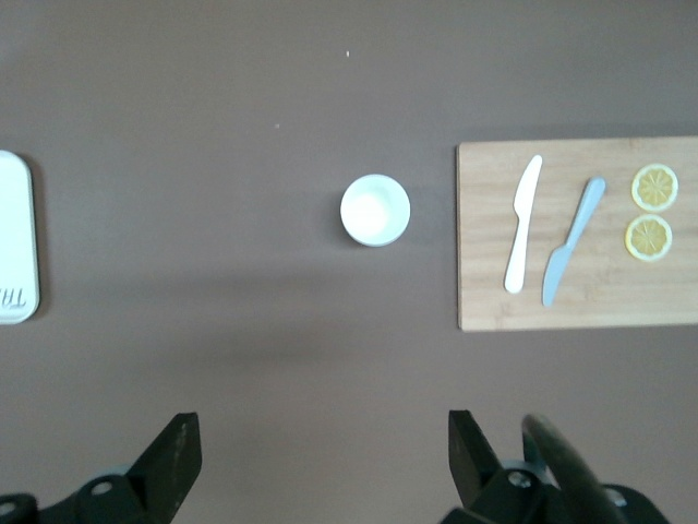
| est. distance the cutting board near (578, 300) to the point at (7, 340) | 75.4 cm |
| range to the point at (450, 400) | 56.2 cm |
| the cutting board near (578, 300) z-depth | 54.0 cm |
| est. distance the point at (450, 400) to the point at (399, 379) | 7.4 cm |
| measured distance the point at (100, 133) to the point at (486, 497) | 60.7 cm |
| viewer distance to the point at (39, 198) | 54.5 cm |
